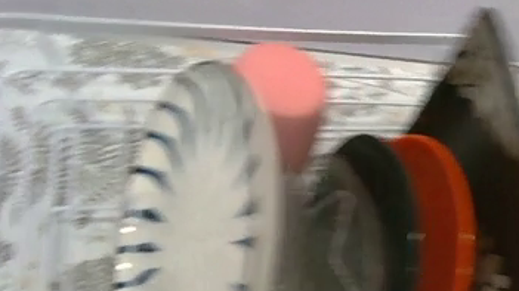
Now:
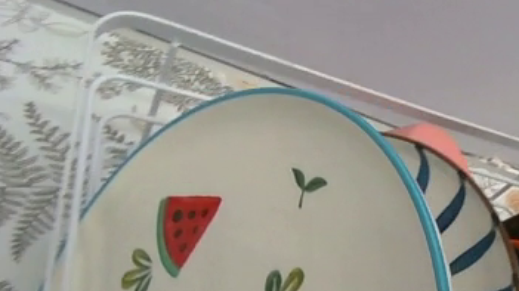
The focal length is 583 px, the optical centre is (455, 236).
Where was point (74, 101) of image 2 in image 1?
[50, 97]
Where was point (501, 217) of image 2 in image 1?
hidden
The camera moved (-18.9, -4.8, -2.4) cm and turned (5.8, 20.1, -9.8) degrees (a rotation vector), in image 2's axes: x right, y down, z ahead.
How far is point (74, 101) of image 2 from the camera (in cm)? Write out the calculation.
Match in image 1: (50, 97)
Lens distortion: too large to triangulate
Depth by eye ≈ 33.5 cm
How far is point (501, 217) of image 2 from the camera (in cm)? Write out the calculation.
Match in image 1: hidden, so can't triangulate
Depth by eye ≈ 51.8 cm
